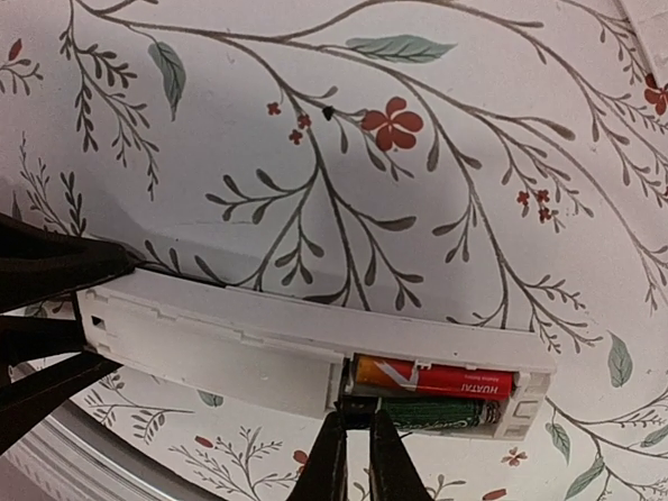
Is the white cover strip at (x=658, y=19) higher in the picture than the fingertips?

Yes

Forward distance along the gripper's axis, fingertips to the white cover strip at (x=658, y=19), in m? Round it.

~0.04m

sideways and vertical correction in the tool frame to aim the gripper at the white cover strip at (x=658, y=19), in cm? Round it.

10cm to the right, then 11cm up

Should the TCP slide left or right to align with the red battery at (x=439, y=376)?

Right

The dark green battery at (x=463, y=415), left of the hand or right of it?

Right

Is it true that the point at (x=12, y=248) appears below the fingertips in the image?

No

